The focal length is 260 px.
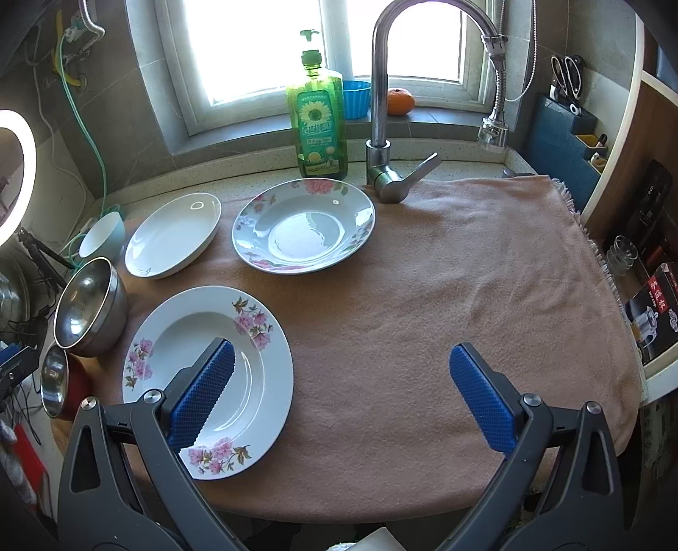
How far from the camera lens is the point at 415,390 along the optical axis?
21.4cm

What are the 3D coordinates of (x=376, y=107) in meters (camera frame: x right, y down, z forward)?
(0.049, -0.216, 0.304)

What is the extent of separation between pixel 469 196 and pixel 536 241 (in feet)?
0.425

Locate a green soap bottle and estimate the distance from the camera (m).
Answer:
(316, 122), 0.371 m

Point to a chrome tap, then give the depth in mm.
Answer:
(383, 126), 328 mm

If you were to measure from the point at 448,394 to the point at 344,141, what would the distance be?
401mm

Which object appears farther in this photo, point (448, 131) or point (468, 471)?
point (448, 131)

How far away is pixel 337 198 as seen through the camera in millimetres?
356

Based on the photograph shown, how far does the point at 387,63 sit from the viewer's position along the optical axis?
0.251 m

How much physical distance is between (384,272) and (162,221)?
37.6cm

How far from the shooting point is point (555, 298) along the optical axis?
24.9cm

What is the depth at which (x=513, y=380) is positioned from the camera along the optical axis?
20.5 cm

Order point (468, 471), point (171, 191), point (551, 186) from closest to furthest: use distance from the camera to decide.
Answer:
point (468, 471)
point (551, 186)
point (171, 191)

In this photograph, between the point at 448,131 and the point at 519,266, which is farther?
the point at 448,131

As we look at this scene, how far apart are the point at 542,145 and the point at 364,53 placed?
1.471ft

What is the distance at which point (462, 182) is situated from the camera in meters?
0.385

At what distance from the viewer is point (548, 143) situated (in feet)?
1.212

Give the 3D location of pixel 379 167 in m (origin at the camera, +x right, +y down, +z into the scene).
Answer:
(0.059, -0.150, 0.366)

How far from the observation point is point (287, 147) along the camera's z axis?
486mm
